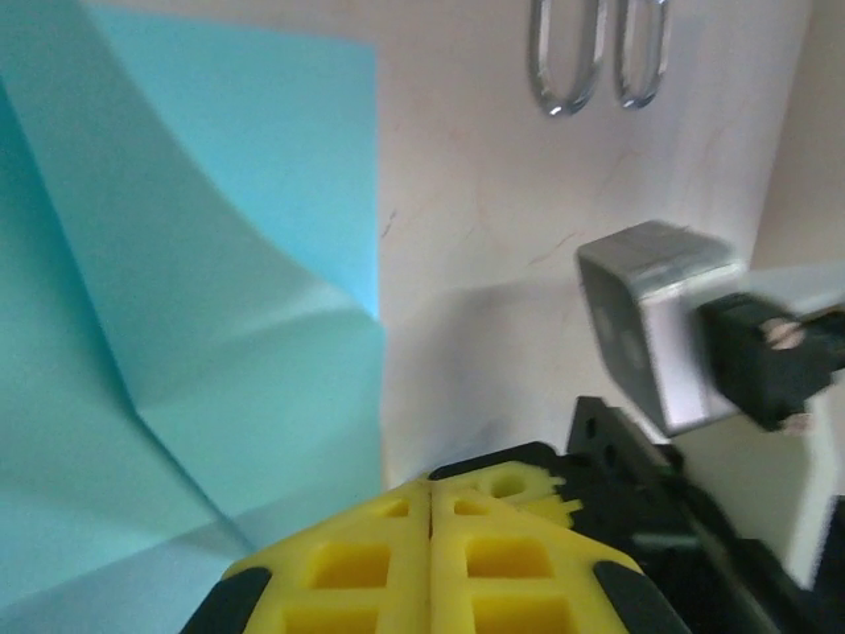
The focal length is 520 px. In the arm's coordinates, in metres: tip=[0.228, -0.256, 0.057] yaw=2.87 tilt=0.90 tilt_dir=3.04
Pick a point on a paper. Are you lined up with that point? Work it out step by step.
Paper: at (200, 332)
Going straight down, the gripper lands at: (288, 434)
Gap right in the picture ≈ -0.017 m
Gap up in the picture ≈ 0.030 m
Picture right, in the arm's axes = (cos(yaw), sin(yaw)) = (cos(2.87), sin(2.87)) = (-0.963, 0.268)
Picture up, in the arm's axes = (-sin(yaw), cos(yaw)) = (-0.268, -0.963)
Move = gap right × picture right + gap up × picture up = -0.017 × (-0.963, 0.268) + 0.030 × (-0.268, -0.963) = (0.008, -0.033) m
New position = tip + move = (0.228, -0.256) + (0.008, -0.033) = (0.236, -0.289) m
Distance to move = √(0.008² + (-0.033)²) = 0.034 m
Lined up (within 0.02 m)? 0.034 ≥ 0.02, so no
